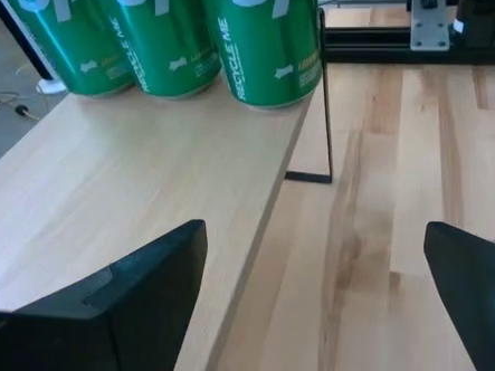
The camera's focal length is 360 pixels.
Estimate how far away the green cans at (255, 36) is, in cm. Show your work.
True size ≈ 6.3 cm
Endpoints: (211, 39), (320, 34)
Apparent size = √((320 − 211)² + (39 − 34)²) = 109 px
Distance from the camera = focal length × true size / apparent size = 360 × 6.3 / 109 = 20.8 cm
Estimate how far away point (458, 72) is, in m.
0.481
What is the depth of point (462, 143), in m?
0.394
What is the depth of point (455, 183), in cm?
35.9
